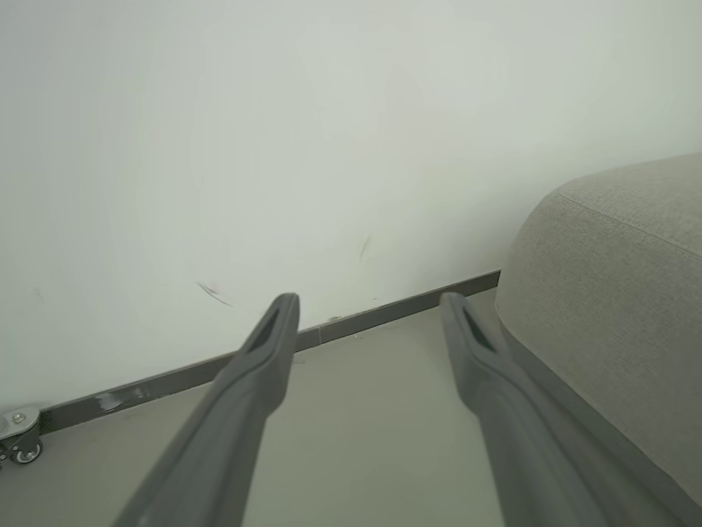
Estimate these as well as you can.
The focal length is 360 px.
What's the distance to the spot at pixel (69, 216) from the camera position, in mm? Maybe 469 millimeters.
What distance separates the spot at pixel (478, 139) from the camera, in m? It's 0.634 meters away.
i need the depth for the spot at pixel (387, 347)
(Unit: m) It's 0.704 meters away.
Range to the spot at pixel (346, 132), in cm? Depth: 54.2 centimeters.
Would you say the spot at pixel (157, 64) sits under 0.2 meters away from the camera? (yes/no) no
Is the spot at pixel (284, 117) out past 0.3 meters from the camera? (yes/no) yes
